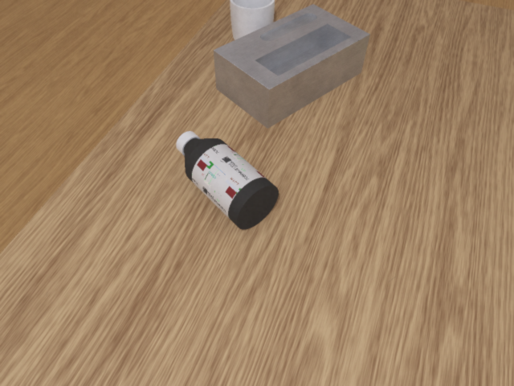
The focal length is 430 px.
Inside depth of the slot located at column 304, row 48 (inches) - 1.2 inches
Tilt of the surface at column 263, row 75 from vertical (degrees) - 90 deg
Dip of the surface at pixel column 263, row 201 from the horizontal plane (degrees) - 90 deg
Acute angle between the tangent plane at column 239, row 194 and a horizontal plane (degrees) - 32 deg
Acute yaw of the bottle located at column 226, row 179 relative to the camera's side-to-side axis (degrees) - 49 deg
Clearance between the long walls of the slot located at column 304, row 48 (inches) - 1.9 inches
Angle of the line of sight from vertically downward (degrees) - 39 deg
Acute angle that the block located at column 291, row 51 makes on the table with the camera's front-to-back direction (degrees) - 48 deg
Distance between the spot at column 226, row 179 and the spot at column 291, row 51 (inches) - 10.8 inches
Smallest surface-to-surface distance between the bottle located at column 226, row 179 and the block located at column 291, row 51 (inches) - 3.5 inches
